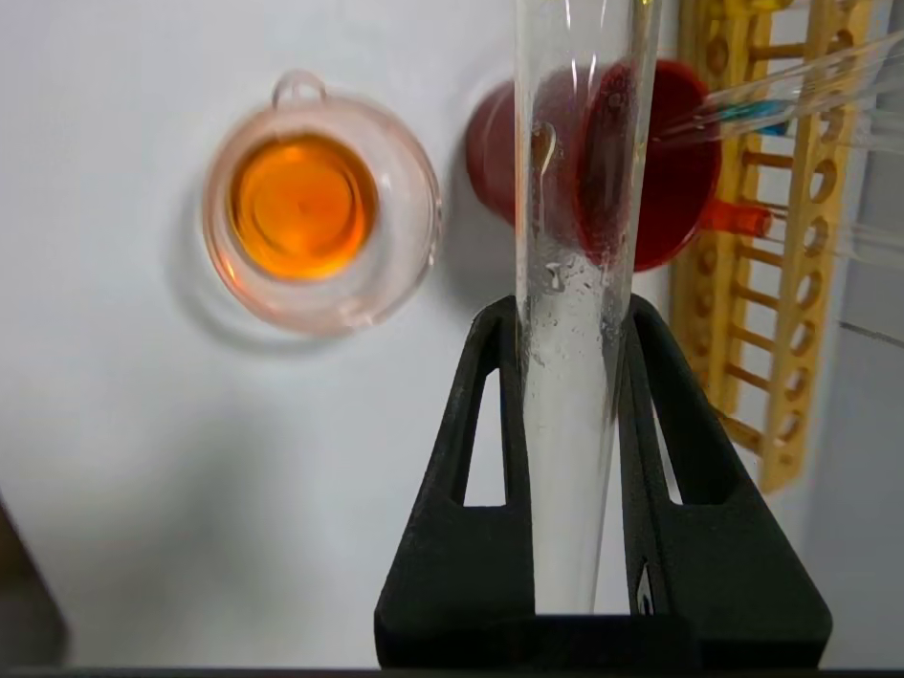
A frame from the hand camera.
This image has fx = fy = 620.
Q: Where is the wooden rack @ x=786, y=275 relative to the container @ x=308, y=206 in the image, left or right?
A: right
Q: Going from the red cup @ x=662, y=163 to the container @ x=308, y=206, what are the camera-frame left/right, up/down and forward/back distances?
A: left 15.3 centimeters, down 2.3 centimeters, back 1.7 centimeters
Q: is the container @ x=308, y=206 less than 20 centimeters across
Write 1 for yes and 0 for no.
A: 1
